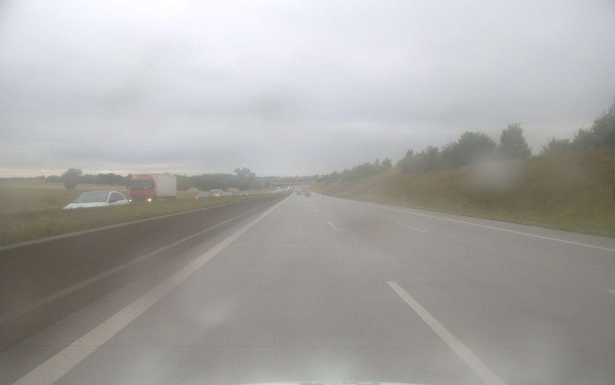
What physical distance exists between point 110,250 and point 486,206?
38.8 metres

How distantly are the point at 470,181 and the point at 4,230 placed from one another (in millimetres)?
56663

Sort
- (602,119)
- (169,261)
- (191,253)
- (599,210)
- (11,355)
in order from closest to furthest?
(11,355) < (169,261) < (191,253) < (599,210) < (602,119)

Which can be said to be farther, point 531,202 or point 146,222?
point 531,202

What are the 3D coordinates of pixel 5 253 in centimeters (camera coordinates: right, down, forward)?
(-304, 60, 512)

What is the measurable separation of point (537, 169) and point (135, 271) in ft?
145

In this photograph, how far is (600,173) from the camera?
34.8 metres

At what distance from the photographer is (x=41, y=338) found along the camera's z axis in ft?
17.5

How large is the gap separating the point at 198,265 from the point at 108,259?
112 inches

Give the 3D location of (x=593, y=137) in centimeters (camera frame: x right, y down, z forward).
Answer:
(2545, -446, 4690)

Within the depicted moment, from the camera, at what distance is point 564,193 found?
1343 inches

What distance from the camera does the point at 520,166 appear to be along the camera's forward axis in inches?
2014

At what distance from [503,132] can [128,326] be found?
249 ft

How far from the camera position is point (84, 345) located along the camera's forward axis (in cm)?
504

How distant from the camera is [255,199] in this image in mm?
36386

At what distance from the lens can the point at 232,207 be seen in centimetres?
2276

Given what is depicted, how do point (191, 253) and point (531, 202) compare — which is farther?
point (531, 202)

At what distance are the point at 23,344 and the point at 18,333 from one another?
11 centimetres

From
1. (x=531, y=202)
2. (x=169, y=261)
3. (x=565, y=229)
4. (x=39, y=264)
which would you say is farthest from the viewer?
(x=531, y=202)

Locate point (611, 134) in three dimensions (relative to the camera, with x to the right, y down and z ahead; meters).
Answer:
(24.87, -4.33, 42.95)

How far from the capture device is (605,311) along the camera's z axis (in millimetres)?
6745

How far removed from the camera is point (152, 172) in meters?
57.1

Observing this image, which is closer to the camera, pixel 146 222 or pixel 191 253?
pixel 146 222
